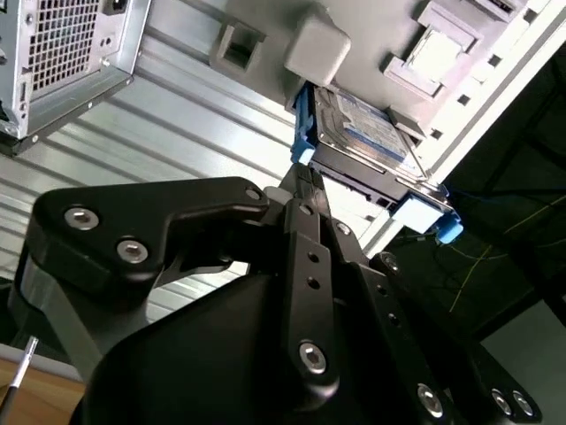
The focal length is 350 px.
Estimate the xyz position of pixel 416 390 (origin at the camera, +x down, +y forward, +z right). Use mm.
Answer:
(35, 67, 26)

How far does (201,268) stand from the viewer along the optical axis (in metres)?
0.104

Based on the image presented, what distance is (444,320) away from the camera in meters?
0.102

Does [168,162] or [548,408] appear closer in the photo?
[168,162]

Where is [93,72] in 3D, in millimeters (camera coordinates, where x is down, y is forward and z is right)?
(-114, 284, -155)

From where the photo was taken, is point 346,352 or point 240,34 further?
point 240,34

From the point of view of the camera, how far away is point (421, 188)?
0.730 ft

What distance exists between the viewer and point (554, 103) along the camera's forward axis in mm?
1109

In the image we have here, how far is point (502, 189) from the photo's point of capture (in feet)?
4.196

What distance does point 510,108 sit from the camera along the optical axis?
3.734ft

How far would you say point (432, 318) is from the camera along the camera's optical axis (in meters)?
0.101

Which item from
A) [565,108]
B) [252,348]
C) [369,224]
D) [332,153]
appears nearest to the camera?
[252,348]

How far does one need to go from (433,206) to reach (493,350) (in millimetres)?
1867

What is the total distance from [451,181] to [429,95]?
1103mm

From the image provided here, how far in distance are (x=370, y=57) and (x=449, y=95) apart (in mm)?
85

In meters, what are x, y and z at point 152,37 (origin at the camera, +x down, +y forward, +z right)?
(-0.159, 0.318, -0.119)

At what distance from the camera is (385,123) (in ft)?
0.995

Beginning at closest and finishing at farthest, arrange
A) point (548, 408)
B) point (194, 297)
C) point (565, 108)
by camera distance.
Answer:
point (194, 297), point (565, 108), point (548, 408)

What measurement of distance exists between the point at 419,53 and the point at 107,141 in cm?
32.4

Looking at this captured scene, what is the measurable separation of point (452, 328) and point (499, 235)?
1.519 metres

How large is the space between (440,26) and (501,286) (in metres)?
1.604

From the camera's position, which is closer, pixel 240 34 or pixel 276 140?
pixel 240 34

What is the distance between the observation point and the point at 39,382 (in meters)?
0.962
